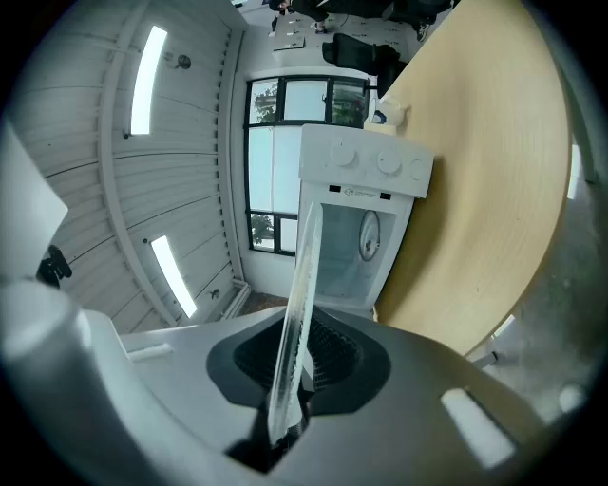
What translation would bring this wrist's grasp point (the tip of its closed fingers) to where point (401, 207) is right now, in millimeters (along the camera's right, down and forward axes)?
(200, -122, 144)

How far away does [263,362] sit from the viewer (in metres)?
0.07

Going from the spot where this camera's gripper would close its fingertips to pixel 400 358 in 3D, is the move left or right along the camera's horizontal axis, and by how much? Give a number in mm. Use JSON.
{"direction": "right", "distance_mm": 49}

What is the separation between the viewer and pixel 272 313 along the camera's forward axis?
8.8cm

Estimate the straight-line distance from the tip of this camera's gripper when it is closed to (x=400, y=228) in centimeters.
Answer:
27.6

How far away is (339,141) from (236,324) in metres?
0.26

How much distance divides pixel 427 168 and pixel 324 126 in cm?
19.0

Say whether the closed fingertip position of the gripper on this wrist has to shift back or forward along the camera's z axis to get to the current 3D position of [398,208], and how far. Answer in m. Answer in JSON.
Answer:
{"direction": "forward", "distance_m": 0.147}

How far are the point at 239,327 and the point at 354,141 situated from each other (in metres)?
0.26

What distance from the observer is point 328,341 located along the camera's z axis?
0.254 feet

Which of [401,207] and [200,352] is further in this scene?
[401,207]

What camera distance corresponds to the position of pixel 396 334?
0.06m

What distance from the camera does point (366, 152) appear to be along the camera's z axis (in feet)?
0.64

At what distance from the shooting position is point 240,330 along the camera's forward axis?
2.61 inches

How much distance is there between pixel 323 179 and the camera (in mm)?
232

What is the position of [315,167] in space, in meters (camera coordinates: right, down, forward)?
(0.019, -0.123, 0.222)

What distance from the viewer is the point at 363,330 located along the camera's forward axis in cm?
6.9

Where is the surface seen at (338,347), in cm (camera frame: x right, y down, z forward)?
(2.0, 6.1, 7.0)

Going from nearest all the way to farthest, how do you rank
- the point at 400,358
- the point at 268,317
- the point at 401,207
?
the point at 400,358 < the point at 268,317 < the point at 401,207

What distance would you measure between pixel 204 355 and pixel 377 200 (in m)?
0.31

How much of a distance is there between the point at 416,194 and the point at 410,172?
0.04 metres

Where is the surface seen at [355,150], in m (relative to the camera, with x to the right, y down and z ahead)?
(0.081, -0.144, 0.196)

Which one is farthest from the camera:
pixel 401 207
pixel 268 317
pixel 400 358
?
pixel 401 207

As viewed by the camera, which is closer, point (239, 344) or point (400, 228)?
point (239, 344)

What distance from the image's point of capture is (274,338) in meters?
0.08
